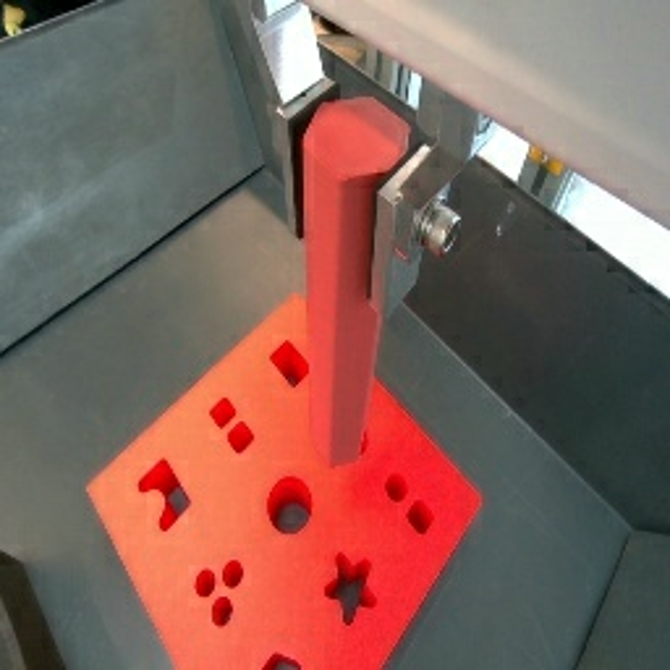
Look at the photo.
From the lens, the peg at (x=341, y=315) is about 14.8 centimetres away.
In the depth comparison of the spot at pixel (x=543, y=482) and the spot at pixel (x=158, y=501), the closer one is the spot at pixel (x=158, y=501).
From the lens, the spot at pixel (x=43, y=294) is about 44.8 centimetres away.
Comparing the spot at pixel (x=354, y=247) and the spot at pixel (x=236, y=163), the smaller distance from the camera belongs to the spot at pixel (x=354, y=247).
